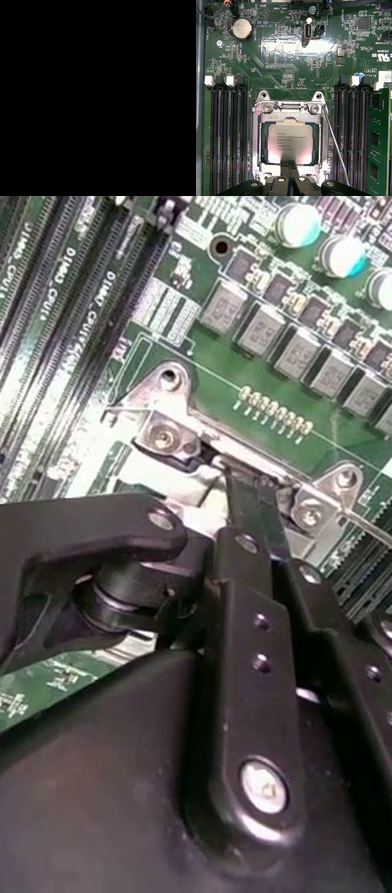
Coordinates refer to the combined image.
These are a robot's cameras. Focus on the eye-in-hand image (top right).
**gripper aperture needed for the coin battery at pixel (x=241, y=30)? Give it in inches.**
Approx. 0.9 in.

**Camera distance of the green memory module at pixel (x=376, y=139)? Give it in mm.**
Approx. 143 mm.

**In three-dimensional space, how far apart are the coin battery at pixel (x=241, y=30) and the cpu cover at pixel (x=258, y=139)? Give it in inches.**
Approx. 4.4 in.

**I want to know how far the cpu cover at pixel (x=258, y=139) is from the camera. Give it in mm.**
Approx. 163 mm.

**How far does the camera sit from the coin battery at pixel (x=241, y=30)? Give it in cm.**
Approx. 16.0 cm.

